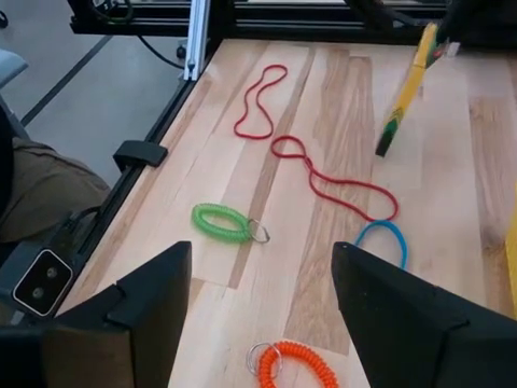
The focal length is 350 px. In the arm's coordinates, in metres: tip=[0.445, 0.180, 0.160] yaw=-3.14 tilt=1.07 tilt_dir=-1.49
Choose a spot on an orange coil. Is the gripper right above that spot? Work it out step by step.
Orange coil: at (291, 349)
Going straight down, the gripper lands at: (280, 383)
Offset right in the picture ≈ 0.009 m
Offset up in the picture ≈ 0.020 m
Picture right, in the arm's axes = (cos(yaw), sin(yaw)) = (cos(-3.14), sin(-3.14)) = (-1.000, -0.002)
Picture up, in the arm's axes = (-sin(yaw), cos(yaw)) = (0.002, -1.000)
Move = offset right · picture right + offset up · picture up = 0.009 · (-1.000, -0.002) + 0.020 · (0.002, -1.000) = (-0.009, -0.020) m
Goal = tip + move = (0.445, 0.180) + (-0.009, -0.020) = (0.436, 0.160) m
Distance to move = √((-0.009)² + (-0.020)²) = 0.022 m
Lined up (within 0.02 m)? 0.022 ≥ 0.02, so no
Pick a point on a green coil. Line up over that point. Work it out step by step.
Green coil: at (239, 235)
Going straight down, the gripper lands at: (280, 383)
Offset right in the picture ≈ -0.026 m
Offset up in the picture ≈ 0.116 m
Picture right, in the arm's axes = (cos(yaw), sin(yaw)) = (cos(-3.14), sin(-3.14)) = (-1.000, -0.002)
Picture up, in the arm's axes = (-sin(yaw), cos(yaw)) = (0.002, -1.000)
Move = offset right · picture right + offset up · picture up = -0.026 · (-1.000, -0.002) + 0.116 · (0.002, -1.000) = (0.026, -0.116) m
Goal = tip + move = (0.445, 0.180) + (0.026, -0.116) = (0.471, 0.064) m
Distance to move = √(0.026² + (-0.116)²) = 0.119 m
Lined up already (within 0.02 m)? 0.119 ≥ 0.02, so no
